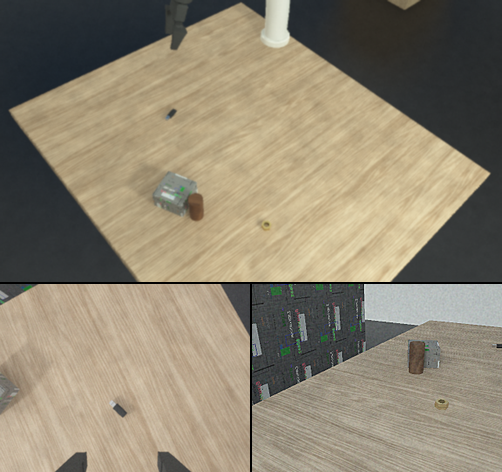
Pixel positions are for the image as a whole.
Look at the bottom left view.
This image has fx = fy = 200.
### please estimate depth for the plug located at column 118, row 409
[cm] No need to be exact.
Close to 39 centimetres.

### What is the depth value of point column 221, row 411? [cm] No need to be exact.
About 39 centimetres from the camera.

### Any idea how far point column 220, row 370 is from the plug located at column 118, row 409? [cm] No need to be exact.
The distance is about 21 centimetres.

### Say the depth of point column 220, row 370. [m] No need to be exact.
It's roughly 0.39 metres from the lens.

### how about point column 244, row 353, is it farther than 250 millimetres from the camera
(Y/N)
Y.

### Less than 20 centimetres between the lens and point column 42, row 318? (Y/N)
N.

